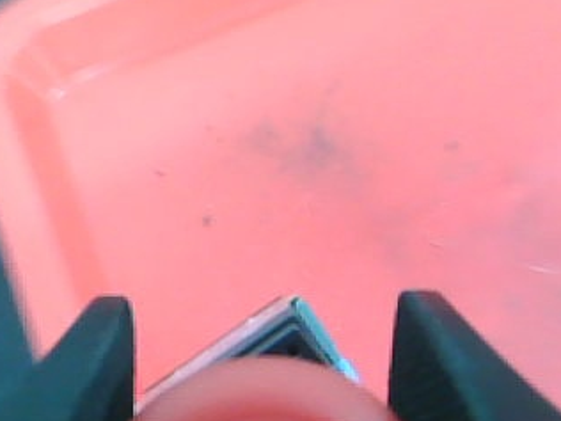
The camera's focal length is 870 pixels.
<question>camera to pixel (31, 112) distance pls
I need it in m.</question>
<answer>About 0.314 m.</answer>
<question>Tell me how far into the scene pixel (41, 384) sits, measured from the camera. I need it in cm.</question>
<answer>About 9.3 cm.</answer>
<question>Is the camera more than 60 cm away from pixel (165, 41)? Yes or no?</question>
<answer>no</answer>
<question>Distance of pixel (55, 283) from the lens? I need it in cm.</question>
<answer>27.6 cm.</answer>
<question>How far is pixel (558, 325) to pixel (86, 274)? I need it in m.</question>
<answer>roughly 0.157 m</answer>
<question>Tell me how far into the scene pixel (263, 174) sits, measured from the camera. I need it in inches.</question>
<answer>It's roughly 12.3 in from the lens.</answer>
